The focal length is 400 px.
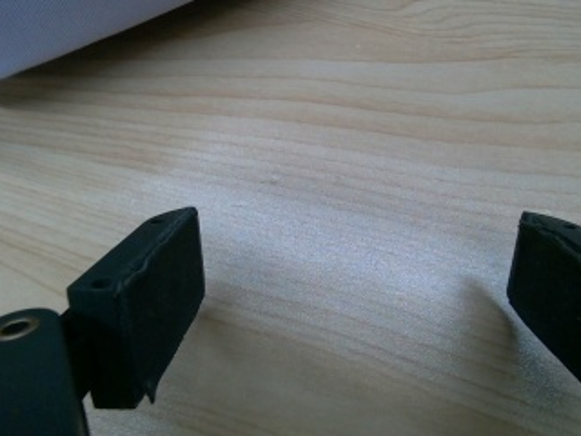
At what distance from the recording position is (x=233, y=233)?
0.385ft

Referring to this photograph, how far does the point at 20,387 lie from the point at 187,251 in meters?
0.040

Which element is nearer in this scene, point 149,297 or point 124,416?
point 149,297

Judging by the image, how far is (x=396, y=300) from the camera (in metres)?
0.104

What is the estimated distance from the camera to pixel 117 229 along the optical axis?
0.397 feet

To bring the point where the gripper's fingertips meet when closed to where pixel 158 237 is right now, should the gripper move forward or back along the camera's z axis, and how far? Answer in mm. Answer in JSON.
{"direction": "back", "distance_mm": 33}

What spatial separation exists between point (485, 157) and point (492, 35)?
62mm

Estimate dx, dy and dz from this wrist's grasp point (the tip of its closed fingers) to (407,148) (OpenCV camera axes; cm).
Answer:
(2.1, -2.9, 1.6)

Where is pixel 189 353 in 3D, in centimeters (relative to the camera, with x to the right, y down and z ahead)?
(-2.5, 3.4, 10.2)

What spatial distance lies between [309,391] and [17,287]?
0.085m

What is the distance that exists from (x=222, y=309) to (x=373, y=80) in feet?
0.315

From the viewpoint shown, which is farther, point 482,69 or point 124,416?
point 482,69

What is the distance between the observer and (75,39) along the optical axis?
0.130 meters

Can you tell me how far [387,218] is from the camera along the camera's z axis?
0.116m

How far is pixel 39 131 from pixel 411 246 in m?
0.130

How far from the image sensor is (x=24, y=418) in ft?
0.154

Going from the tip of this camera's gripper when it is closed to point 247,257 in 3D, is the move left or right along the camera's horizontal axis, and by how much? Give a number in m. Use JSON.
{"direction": "left", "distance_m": 0.030}

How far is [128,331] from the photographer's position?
0.213ft

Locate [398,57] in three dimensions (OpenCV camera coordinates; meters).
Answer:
(0.041, -0.062, 0.148)

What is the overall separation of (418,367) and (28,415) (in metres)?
0.080

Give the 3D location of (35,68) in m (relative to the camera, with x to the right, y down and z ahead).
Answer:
(-0.096, -0.057, 0.157)

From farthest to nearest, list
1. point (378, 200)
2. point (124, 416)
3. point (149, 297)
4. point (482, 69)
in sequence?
point (482, 69) → point (378, 200) → point (124, 416) → point (149, 297)

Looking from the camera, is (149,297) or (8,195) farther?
(8,195)

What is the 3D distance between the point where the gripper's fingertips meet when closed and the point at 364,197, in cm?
1.6

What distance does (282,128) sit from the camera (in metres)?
0.135

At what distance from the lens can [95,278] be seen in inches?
2.57

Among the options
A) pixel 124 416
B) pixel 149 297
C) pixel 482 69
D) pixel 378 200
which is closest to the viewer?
pixel 149 297
